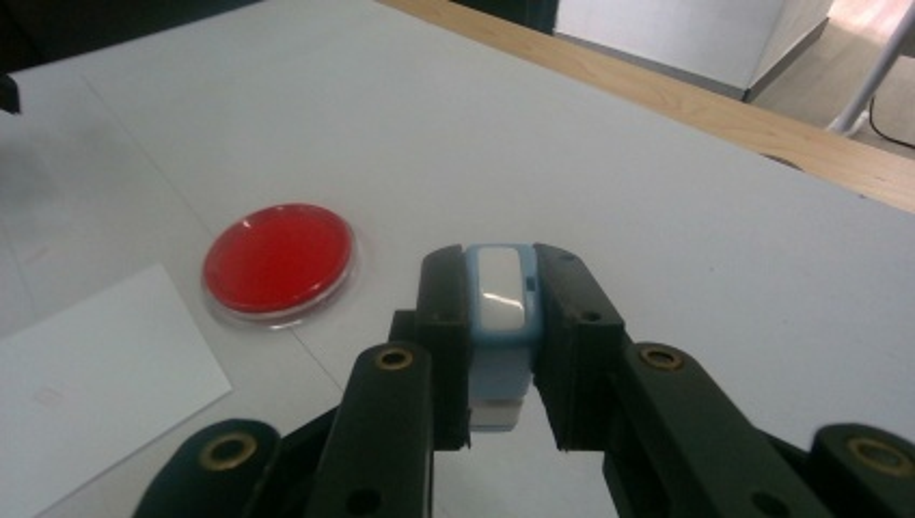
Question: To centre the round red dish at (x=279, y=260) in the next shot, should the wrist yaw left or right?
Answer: Left

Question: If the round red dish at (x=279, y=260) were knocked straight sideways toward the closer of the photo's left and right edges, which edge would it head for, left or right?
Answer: Left

